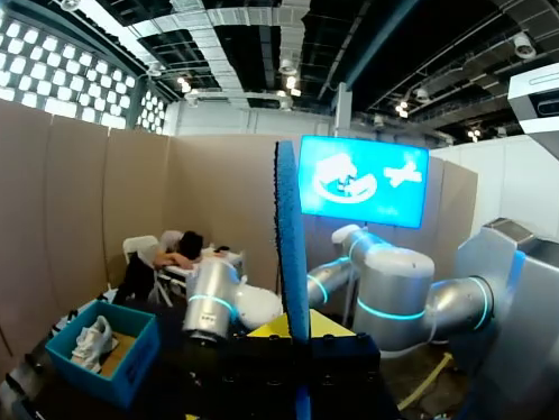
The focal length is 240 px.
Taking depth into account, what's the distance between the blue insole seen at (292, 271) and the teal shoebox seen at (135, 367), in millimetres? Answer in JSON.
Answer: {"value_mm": 776}
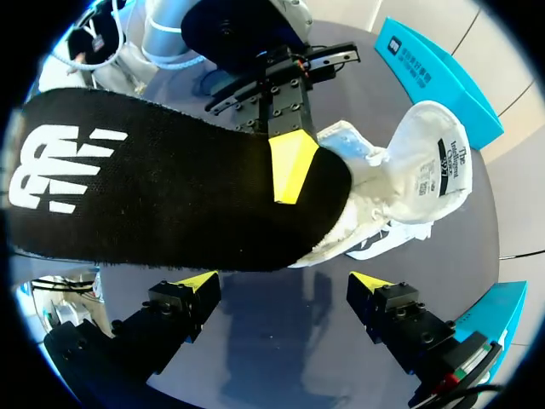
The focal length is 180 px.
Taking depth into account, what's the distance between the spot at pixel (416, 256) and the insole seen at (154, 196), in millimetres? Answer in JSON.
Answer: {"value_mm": 295}
